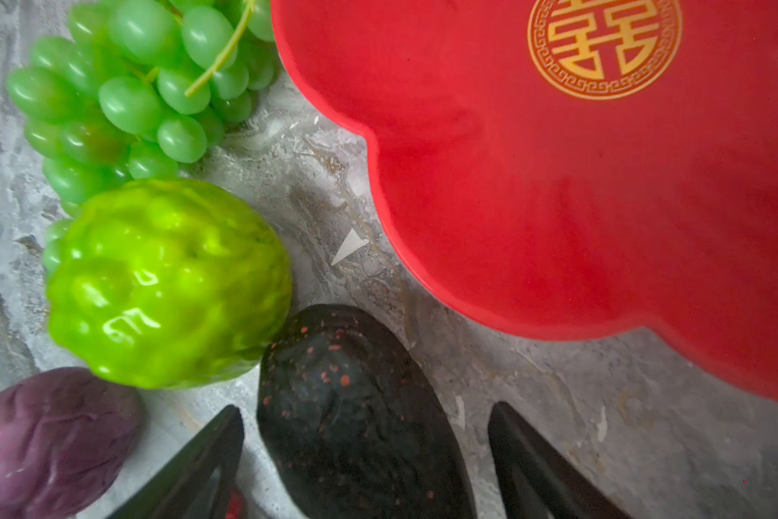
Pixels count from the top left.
Q1. closer to the fingertips — the bumpy lime-green ball or the gold emblem?
A1. bumpy lime-green ball

Q2. Locate the red scalloped fruit bowl at pixel (580, 136) first; is the bumpy lime-green ball on its left or right side in the image?
A2. left

Q3. In the camera image, is the gold emblem up or down from the red scalloped fruit bowl at pixel (580, 136)?
A3. up

Q4. Is the red scalloped fruit bowl at pixel (580, 136) closer to the camera or farther from it than the bumpy lime-green ball?
A4. farther

